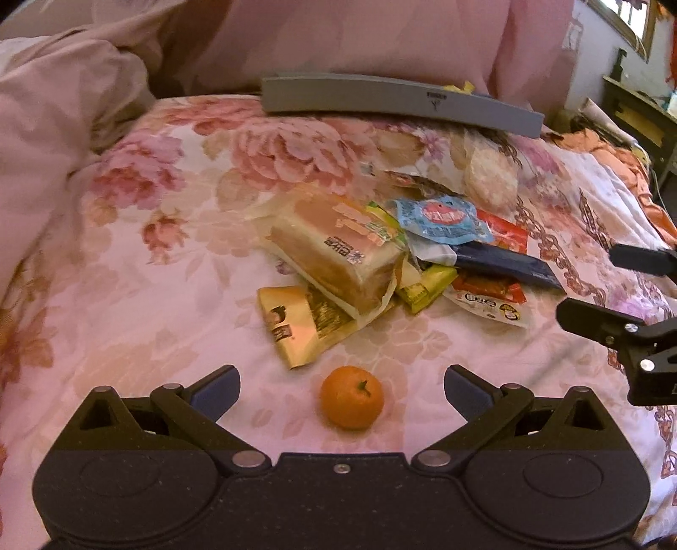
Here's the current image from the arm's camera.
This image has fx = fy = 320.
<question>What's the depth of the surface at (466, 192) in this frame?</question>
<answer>12.8 in.</answer>
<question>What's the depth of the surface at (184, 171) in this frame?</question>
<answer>10.2 in.</answer>
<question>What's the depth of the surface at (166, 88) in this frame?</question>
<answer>18.0 in.</answer>
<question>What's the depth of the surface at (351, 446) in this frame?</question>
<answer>6.3 in.</answer>
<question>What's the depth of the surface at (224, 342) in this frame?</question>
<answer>7.5 in.</answer>
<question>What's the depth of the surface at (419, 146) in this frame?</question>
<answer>12.3 in.</answer>
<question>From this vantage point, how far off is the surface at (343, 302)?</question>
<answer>8.0 in.</answer>
